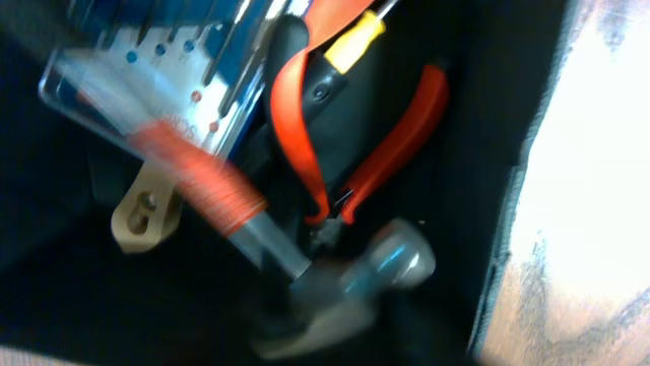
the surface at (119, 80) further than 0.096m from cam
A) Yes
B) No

A

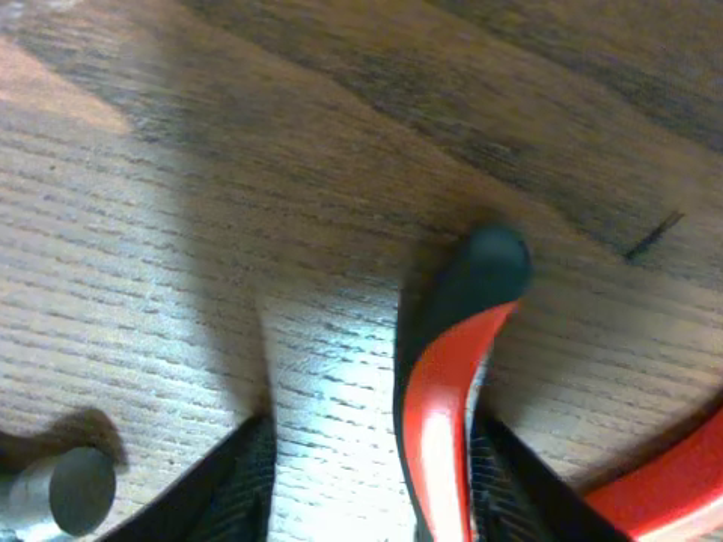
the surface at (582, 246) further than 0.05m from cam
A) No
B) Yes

B

